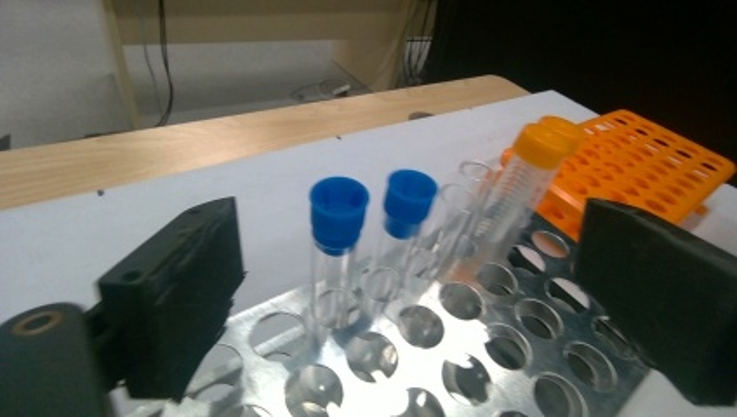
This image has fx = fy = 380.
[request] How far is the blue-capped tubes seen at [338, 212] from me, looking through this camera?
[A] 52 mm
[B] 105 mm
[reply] B
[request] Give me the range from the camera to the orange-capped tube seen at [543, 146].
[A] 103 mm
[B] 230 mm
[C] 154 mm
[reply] C
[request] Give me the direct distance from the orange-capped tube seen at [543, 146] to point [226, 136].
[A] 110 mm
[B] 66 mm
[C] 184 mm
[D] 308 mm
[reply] D
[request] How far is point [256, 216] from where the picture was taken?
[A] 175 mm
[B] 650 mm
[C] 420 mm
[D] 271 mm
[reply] D
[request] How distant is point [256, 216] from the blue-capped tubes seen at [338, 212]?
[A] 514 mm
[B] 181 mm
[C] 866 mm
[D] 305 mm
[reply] B
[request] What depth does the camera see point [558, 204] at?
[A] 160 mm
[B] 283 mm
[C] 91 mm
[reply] B
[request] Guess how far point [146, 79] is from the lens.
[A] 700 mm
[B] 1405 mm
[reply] B
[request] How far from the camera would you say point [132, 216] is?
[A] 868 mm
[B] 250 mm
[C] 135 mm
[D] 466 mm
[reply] B
